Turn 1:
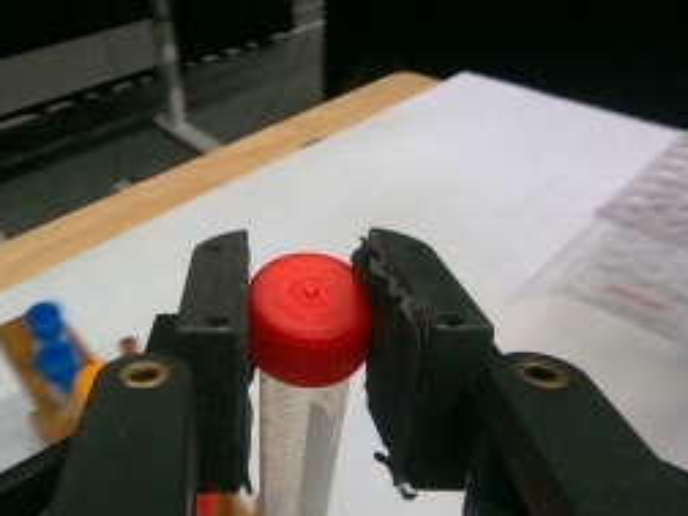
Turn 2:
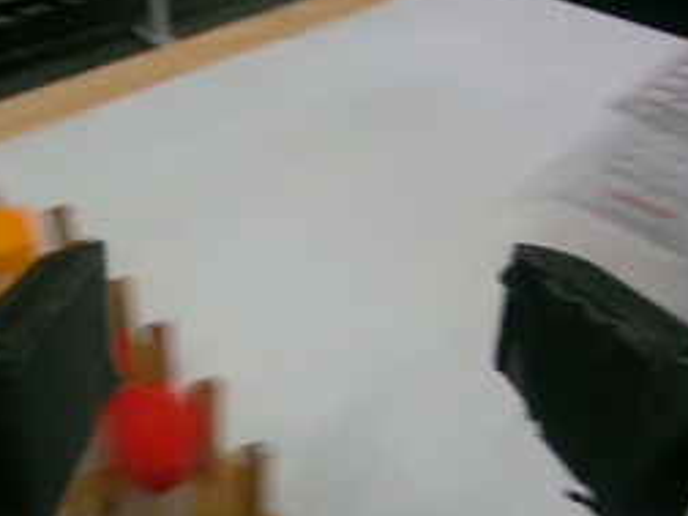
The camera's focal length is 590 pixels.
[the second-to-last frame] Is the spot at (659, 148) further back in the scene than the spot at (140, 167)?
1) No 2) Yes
1
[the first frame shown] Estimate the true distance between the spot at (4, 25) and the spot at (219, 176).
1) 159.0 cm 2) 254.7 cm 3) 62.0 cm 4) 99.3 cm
1
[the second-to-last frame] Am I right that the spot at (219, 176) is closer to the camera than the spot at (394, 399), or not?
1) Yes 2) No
2
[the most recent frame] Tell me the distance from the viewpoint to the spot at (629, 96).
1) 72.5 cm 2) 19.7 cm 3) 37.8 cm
3
